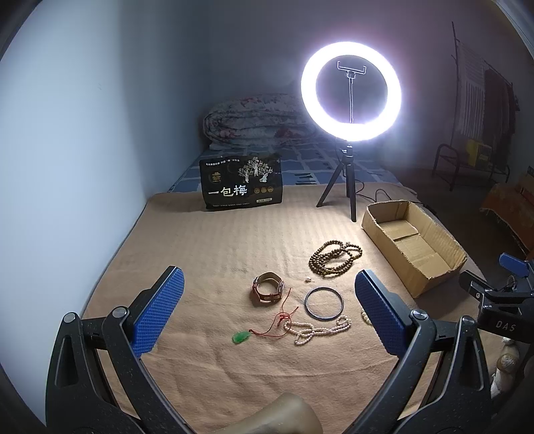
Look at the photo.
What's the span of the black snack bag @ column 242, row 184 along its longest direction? 23.1 cm
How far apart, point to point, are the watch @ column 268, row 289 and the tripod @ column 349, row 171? 36.2 cm
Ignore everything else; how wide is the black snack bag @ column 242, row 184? 15.1 cm
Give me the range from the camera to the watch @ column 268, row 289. 35.5 cm
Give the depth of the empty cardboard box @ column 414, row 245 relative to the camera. 40.3 cm
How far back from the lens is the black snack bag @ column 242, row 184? 57.2 cm
